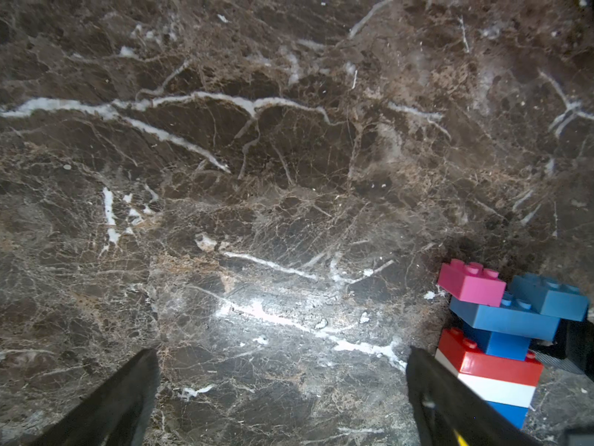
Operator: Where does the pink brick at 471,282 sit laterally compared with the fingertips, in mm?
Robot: For the pink brick at 471,282: 143 millimetres to the right.
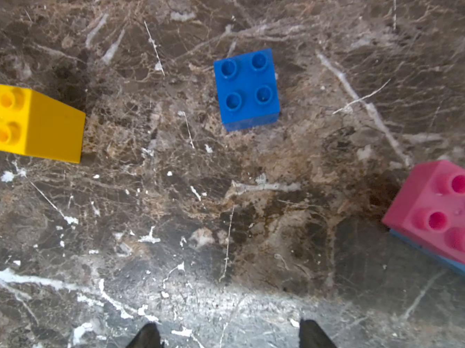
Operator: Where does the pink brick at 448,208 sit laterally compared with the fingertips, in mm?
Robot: For the pink brick at 448,208: 91 millimetres to the right.
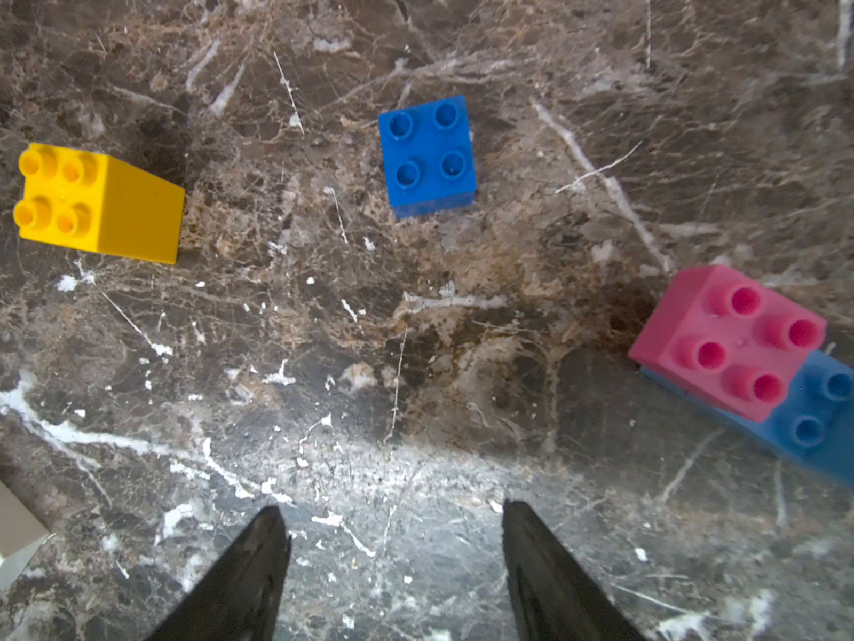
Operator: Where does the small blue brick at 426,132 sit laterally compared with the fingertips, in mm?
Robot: For the small blue brick at 426,132: 10 millimetres to the right.
